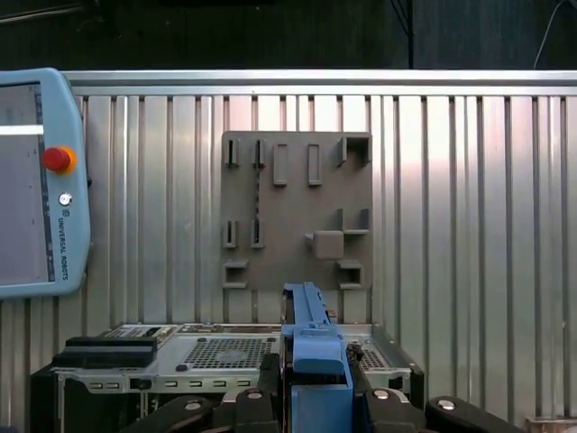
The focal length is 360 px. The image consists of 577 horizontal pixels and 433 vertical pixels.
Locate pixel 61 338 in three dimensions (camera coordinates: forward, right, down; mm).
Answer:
(490, -316, 164)

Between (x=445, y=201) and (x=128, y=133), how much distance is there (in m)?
0.453

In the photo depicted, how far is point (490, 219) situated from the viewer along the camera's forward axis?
497mm

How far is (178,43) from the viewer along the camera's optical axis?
132.4cm

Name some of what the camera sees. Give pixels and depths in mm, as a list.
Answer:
- teach pendant (36, 180): 458 mm

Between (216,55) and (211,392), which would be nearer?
(211,392)

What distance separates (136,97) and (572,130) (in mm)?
615

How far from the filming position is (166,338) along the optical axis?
0.421 meters

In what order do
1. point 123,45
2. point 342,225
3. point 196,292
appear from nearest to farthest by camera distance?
point 342,225, point 196,292, point 123,45

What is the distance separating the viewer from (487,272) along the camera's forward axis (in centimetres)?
49.6

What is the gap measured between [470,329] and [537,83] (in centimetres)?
36.3

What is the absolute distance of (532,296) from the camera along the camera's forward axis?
49.6cm

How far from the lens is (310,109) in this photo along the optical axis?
50.1 centimetres

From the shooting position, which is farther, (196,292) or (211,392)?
(196,292)

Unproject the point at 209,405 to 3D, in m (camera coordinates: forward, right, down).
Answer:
(0.102, -0.023, 0.053)

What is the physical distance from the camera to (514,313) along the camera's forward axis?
0.496 m

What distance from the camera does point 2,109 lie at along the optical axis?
458 millimetres

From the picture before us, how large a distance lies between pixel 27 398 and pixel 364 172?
563mm
